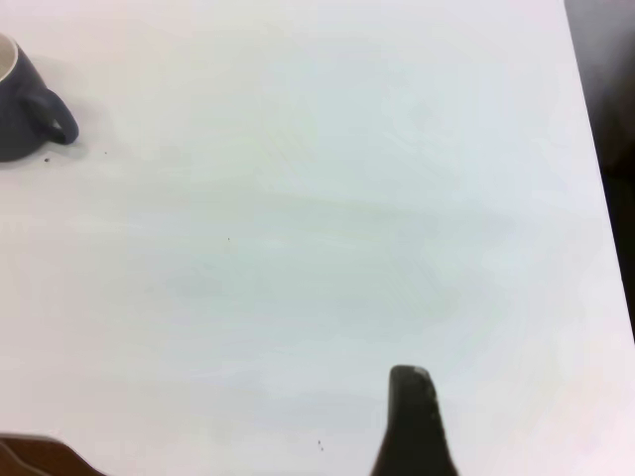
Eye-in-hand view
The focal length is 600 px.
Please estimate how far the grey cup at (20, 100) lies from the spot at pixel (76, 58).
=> 138mm
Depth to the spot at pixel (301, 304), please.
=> 499mm
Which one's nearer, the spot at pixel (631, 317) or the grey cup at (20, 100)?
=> the grey cup at (20, 100)
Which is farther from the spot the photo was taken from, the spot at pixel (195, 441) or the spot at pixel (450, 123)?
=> the spot at pixel (450, 123)
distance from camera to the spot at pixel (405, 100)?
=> 611mm
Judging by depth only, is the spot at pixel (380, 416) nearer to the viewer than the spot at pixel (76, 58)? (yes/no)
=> yes
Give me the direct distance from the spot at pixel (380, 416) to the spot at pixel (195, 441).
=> 138mm
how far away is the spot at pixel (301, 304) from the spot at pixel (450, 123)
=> 245mm
